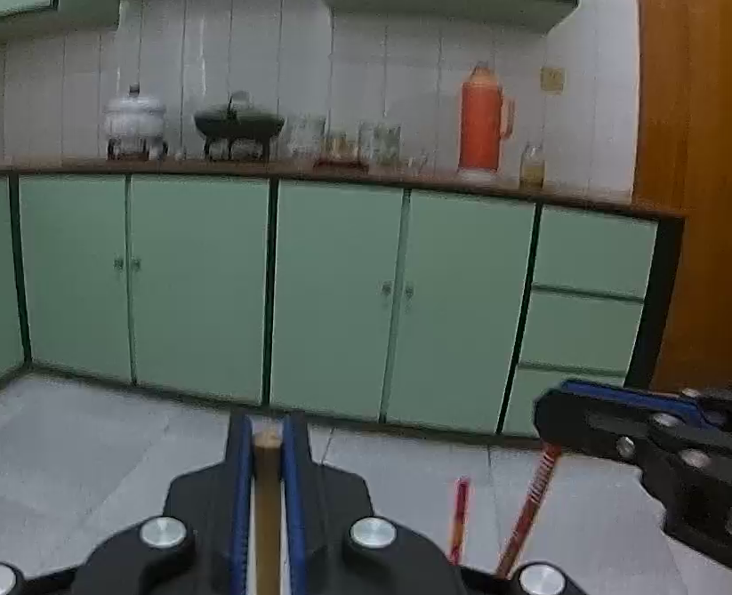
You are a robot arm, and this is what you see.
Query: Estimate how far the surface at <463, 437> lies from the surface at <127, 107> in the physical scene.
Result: Best guess: 1.56 metres.
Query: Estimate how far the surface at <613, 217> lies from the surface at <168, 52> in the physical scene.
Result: Best guess: 1.73 metres.
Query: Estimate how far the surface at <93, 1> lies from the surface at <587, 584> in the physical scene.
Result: Best guess: 2.46 metres.
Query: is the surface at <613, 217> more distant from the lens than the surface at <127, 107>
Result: No.
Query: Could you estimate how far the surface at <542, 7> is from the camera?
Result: Maybe 1.44 metres.
